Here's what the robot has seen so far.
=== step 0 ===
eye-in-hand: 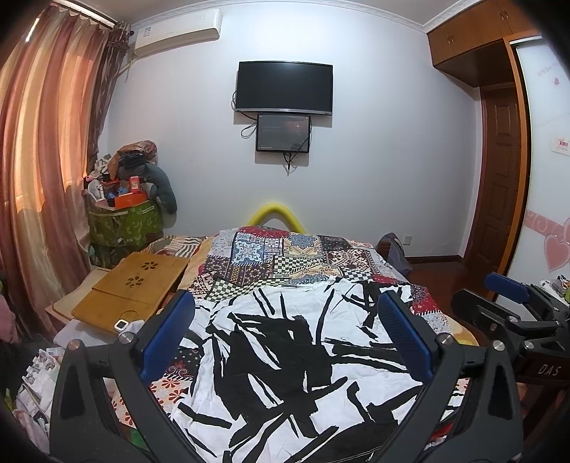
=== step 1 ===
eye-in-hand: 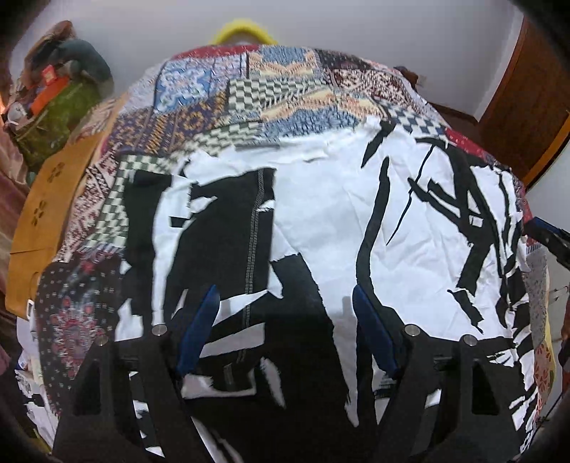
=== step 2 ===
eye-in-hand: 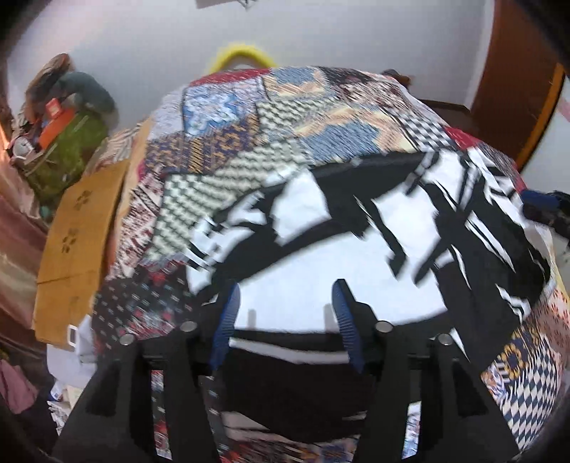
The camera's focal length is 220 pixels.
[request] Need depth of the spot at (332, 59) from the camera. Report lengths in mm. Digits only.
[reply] 1082
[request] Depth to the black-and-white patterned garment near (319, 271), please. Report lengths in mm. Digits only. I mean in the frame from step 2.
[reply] 190
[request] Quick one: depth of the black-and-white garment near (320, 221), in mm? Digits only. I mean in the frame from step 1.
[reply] 169
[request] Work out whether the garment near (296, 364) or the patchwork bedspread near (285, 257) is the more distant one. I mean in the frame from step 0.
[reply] patchwork bedspread
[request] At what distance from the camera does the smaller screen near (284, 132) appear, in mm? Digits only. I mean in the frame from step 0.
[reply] 1512
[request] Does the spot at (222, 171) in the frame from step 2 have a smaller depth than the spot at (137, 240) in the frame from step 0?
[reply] yes
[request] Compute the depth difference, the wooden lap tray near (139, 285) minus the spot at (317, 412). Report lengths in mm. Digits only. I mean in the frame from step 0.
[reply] 450
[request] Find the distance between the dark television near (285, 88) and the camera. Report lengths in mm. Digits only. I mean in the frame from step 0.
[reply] 1404
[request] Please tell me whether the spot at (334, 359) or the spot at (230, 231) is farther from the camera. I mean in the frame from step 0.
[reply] spot at (230, 231)
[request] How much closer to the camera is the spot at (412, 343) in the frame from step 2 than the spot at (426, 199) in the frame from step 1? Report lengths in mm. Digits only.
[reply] 108
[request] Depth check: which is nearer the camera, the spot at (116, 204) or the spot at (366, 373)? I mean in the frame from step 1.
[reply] spot at (366, 373)
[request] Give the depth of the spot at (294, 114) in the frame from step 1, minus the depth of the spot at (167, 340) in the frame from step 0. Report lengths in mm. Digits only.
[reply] 209
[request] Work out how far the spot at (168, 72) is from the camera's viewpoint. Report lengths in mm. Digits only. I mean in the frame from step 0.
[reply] 1356
